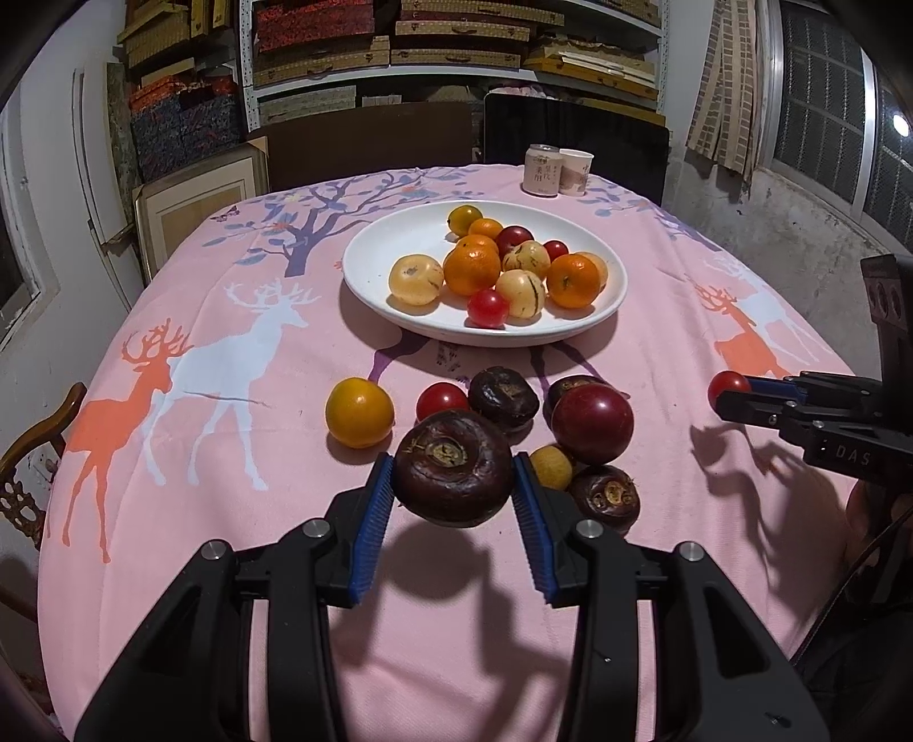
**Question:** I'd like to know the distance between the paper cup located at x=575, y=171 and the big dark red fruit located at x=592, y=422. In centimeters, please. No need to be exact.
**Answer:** approx 56 cm

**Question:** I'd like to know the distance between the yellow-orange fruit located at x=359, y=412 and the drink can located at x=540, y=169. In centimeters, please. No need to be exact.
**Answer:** approx 54 cm

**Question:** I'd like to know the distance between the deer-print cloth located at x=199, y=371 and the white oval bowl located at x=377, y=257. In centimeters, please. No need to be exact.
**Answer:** approx 20 cm

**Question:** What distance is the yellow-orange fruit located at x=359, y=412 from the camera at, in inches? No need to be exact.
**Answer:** Roughly 7 in.

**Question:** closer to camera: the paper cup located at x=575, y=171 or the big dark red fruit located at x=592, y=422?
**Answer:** The big dark red fruit is closest.

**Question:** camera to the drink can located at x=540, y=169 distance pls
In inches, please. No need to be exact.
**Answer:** About 20 in from the camera.

